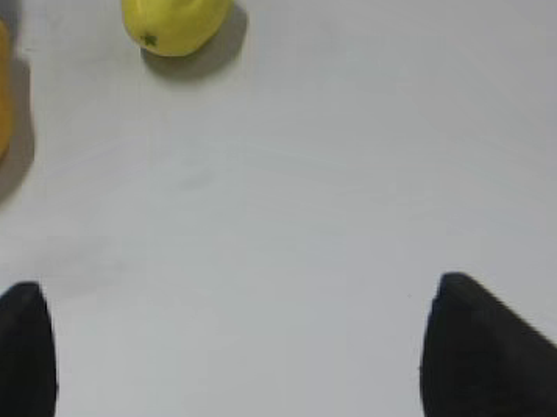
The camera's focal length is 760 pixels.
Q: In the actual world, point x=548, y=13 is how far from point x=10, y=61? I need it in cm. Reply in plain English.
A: Roughly 30.2 centimeters.
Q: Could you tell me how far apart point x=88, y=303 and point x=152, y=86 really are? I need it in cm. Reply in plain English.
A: Around 13.1 centimeters, point to point.
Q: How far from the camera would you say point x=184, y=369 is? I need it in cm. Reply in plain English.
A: About 32.9 centimeters from the camera.
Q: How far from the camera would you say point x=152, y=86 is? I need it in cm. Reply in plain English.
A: 41.8 centimeters from the camera.
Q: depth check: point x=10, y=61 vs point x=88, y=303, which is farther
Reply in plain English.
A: Farther: point x=10, y=61
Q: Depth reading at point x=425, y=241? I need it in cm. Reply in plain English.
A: The camera is 35.5 centimeters from point x=425, y=241.
